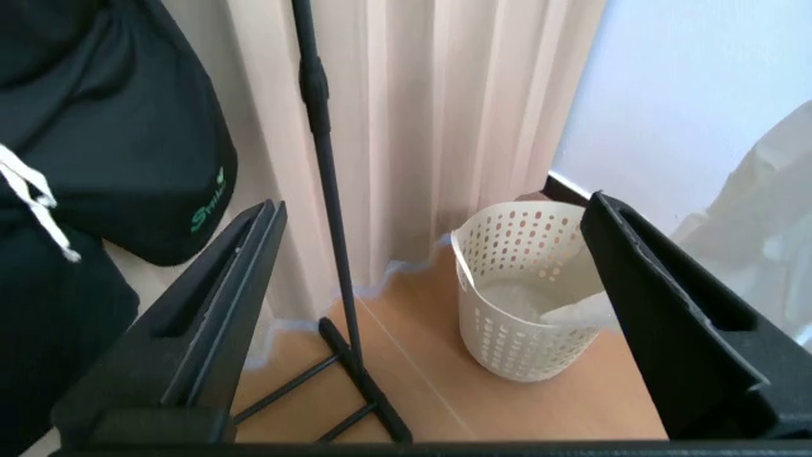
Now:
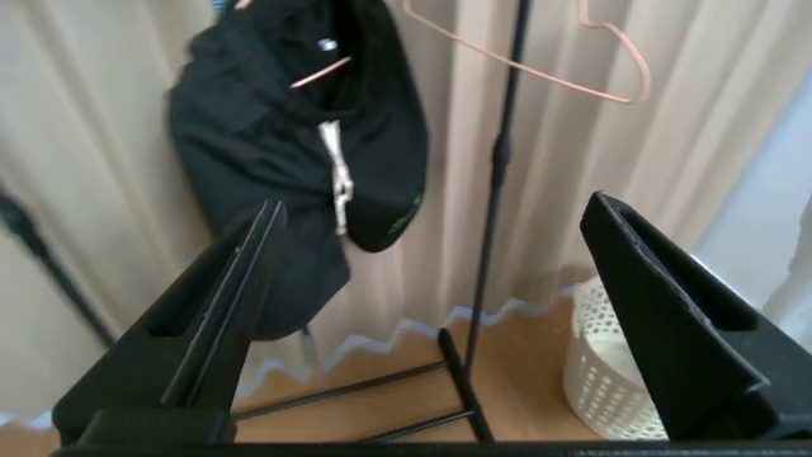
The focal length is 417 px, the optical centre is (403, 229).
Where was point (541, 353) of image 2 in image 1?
[433, 312]
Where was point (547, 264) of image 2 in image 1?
[420, 217]
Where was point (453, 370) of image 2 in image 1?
[344, 361]
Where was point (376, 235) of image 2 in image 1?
[163, 242]
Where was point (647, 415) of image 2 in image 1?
[551, 350]
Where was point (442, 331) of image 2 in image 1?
[322, 322]
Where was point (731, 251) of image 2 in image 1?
[585, 160]
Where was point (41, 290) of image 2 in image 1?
out of view
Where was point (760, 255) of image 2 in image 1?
[610, 157]
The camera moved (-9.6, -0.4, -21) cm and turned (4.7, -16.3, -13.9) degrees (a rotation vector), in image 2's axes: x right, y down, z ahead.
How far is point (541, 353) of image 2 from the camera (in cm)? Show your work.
Same point in image 1: (433, 312)
Lens distortion: small
Without the rotation = (433, 312) rotated by (-4.7, 16.3, 13.9) degrees = (531, 374)
Disparity in y = 374 - 353 = 21 px
Pixels from centre = 374 - 229 = 145 px
Depth = (focal length * move down - pixels from centre * move ahead) / disparity = (417 * (-0.4) - 145 * (-21)) / 21 = (-166.8 - (-3045)) / 21 = 2878.2 / 21 = 137.1 cm
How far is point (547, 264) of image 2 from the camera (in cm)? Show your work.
Same point in image 1: (420, 217)
Lens distortion: small
Without the rotation = (420, 217) rotated by (-4.7, 16.3, 13.9) degrees = (541, 271)
Disparity in y = 271 - 264 = 7 px, too small to triangulate
Estimated depth: about 136.1 cm
